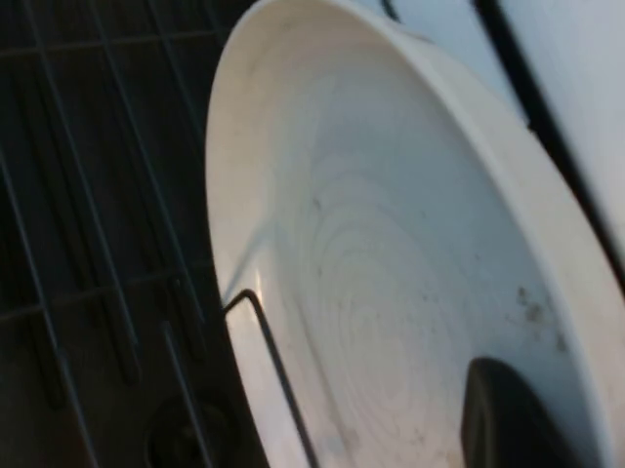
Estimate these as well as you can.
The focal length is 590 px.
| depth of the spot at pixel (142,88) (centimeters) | 31 |
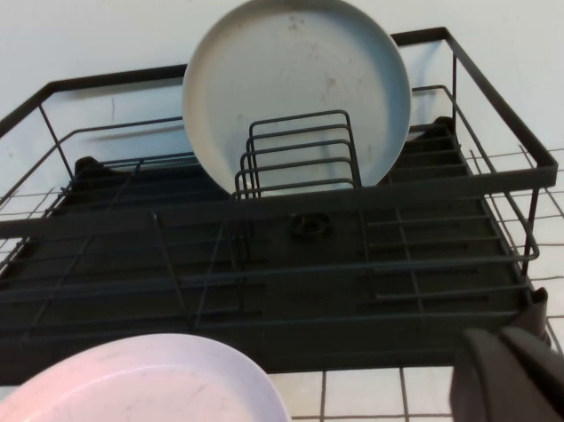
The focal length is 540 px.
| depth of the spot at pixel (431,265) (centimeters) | 35 |
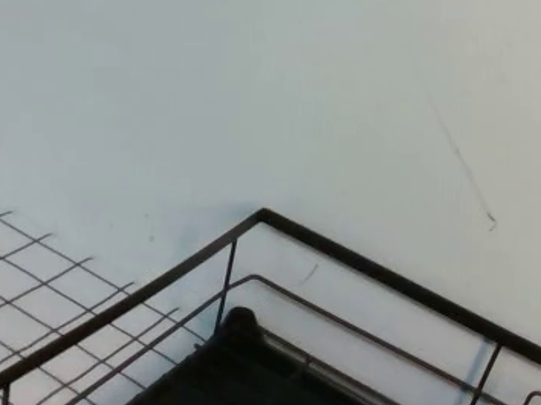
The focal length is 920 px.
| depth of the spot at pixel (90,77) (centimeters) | 66 |
